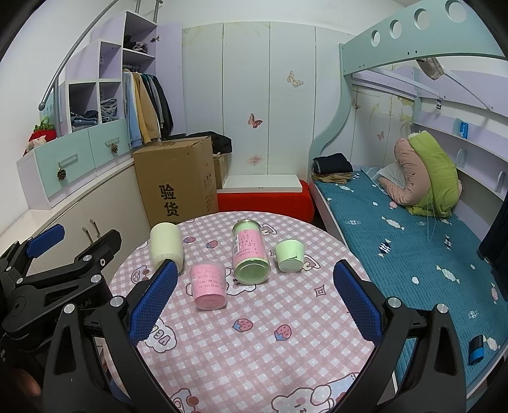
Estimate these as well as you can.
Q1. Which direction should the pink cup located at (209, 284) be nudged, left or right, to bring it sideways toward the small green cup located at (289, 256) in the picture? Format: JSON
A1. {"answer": "right"}

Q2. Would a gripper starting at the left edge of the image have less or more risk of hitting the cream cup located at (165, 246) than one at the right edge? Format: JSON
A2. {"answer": "more"}

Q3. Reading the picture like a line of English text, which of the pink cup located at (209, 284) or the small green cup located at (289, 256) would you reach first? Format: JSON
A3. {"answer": "the pink cup"}

